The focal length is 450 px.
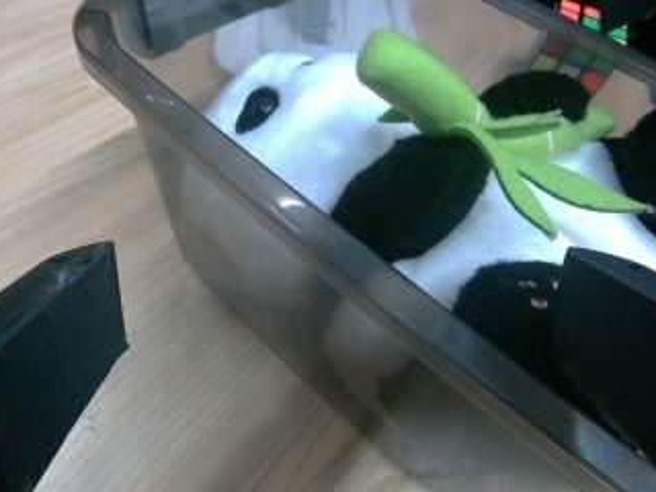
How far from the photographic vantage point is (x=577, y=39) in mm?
195

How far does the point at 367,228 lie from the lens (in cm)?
14.6

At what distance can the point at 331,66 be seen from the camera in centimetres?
18.5

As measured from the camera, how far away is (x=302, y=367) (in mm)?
206

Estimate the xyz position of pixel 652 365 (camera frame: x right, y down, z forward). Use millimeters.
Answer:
(48, 18, 69)

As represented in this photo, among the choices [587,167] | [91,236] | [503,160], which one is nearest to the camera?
[503,160]

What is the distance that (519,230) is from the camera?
0.130 meters

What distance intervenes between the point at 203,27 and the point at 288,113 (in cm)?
6.1

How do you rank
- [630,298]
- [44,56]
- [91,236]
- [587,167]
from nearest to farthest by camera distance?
[630,298] < [587,167] < [91,236] < [44,56]

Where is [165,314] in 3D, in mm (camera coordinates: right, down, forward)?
(-83, 35, 221)

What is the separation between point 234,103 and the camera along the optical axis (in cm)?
18.9

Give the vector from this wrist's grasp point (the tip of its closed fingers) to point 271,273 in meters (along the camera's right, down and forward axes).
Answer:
(-0.022, 0.003, 0.054)

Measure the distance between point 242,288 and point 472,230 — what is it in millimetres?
105

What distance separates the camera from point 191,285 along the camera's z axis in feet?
0.765

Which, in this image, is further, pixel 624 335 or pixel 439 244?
pixel 439 244

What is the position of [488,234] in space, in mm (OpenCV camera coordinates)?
(46, -3, 133)

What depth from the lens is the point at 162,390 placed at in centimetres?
20.0

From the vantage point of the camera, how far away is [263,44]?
0.739 ft

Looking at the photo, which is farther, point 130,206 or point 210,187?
point 130,206

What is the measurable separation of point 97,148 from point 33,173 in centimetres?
4.0

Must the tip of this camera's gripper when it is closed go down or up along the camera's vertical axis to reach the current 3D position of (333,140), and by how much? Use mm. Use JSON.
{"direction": "up", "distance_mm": 47}

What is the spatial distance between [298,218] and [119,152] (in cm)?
21.7

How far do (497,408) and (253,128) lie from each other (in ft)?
0.438

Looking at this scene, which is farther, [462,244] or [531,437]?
[462,244]

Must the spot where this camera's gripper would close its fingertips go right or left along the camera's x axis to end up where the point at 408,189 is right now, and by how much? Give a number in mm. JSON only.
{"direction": "right", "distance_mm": 25}

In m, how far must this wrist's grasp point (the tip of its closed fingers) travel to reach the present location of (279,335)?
0.096

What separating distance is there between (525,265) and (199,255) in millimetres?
148
